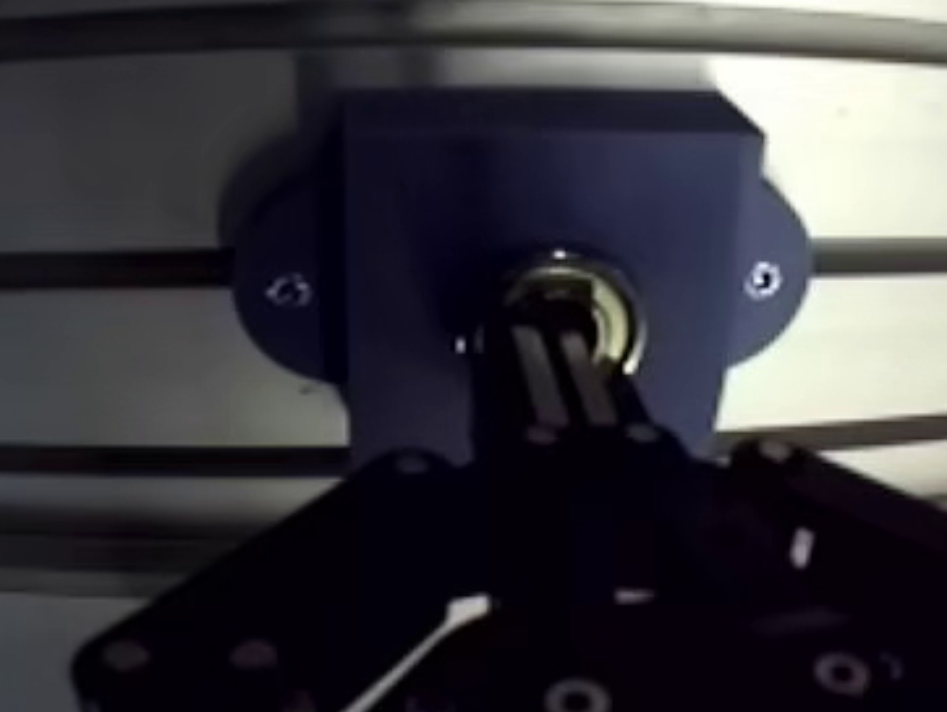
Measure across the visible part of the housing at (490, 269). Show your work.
Actual size ≈ 11.7 cm
Endpoints: (233, 283), (808, 253)
Size in the image = √((808 - 233)² + (283 - 253)²) = 576 px
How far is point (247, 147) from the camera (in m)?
0.192
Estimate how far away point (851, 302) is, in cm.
21.0
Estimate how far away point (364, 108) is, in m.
0.176
